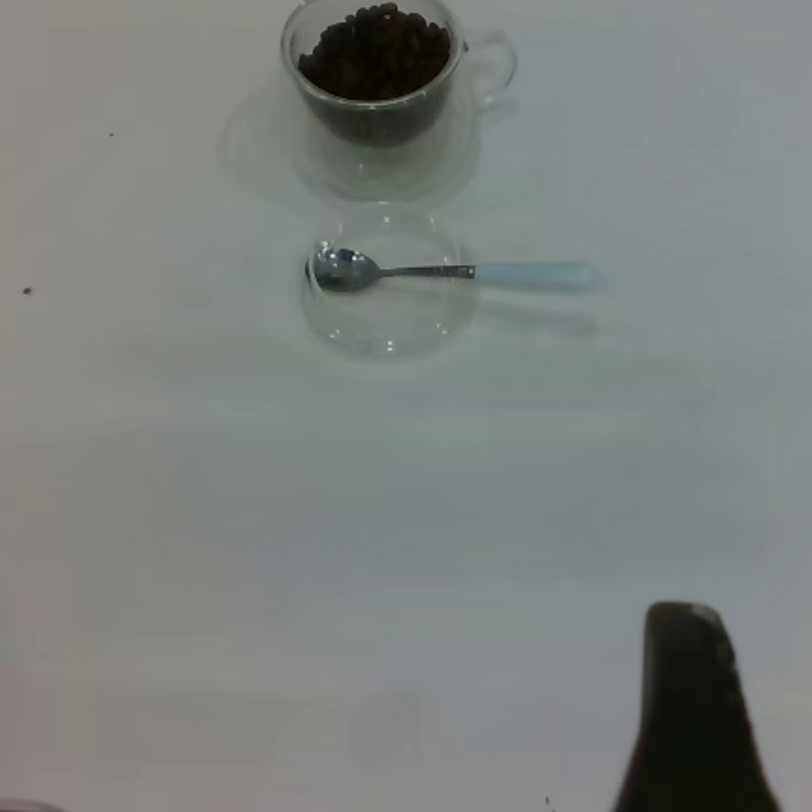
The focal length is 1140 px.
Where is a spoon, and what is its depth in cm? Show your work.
Location: (341, 270)
Opposite edges: (307, 264), (579, 288)
Apparent span = √((579 - 307)² + (288 - 264)²) = 273 px
Physical span ≈ 13.6 cm
Depth = focal length × physical span / apparent span = 1140 × 13.6 / 273 = 56.8 cm
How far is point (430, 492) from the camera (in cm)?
51.4
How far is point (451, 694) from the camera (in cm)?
46.7
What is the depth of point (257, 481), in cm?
51.7
